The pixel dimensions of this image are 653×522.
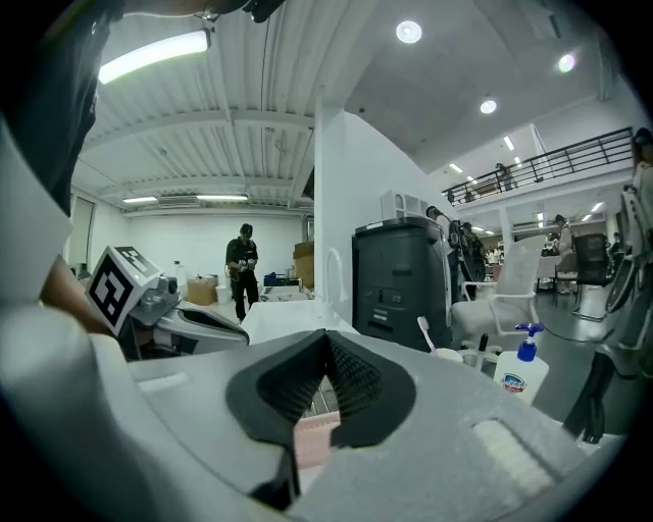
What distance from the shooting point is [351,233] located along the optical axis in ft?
3.732

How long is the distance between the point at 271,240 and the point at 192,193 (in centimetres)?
240.0

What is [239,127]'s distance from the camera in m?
1.526

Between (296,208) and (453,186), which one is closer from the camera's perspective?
(296,208)

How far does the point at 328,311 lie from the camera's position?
25.31 inches

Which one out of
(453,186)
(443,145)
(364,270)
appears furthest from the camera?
(453,186)

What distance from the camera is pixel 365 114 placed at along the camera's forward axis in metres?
3.597

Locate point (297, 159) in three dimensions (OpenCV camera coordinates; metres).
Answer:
(-0.491, -1.598, 2.291)

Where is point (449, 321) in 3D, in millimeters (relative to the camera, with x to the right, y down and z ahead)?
(884, 475, 896)

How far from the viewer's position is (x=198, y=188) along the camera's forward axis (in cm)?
269.7

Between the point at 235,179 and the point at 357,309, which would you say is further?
the point at 235,179

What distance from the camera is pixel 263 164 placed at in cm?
242.3

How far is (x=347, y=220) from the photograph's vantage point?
44.55 inches

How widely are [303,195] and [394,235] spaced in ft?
9.498

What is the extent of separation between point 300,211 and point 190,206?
119.87 inches

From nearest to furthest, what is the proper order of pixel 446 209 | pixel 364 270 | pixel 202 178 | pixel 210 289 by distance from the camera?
1. pixel 364 270
2. pixel 202 178
3. pixel 446 209
4. pixel 210 289

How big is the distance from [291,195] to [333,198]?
253.2cm

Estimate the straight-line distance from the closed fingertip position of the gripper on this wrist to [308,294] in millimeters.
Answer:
1273

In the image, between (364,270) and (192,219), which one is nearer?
(364,270)

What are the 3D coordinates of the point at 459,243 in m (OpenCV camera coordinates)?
(1.649, -0.161, 1.576)

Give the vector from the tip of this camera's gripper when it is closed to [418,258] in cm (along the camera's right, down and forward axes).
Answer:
(51.6, -4.0, 67.8)

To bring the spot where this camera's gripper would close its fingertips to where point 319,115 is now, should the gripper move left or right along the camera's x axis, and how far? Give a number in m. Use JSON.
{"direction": "left", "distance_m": 0.061}

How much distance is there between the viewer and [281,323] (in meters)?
0.665

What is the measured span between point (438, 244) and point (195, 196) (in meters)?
4.571

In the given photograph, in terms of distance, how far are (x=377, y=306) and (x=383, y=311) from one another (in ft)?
0.181

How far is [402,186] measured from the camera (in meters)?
2.476

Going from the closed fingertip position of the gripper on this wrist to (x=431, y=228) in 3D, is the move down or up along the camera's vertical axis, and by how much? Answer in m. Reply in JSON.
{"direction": "up", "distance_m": 0.212}
